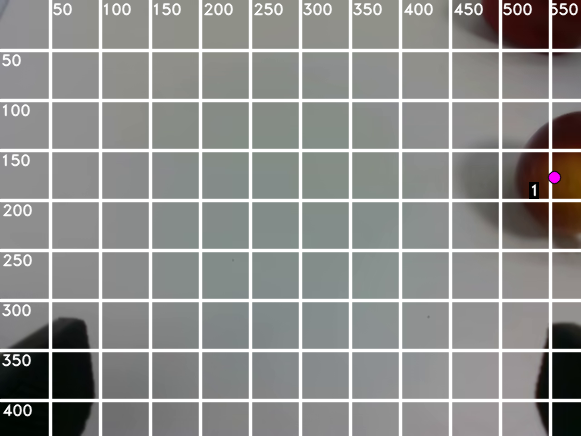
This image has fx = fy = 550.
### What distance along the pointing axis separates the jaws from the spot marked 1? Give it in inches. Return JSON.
{"result_in": 9}

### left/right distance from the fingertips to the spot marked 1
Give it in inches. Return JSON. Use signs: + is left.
{"left_in": -6}

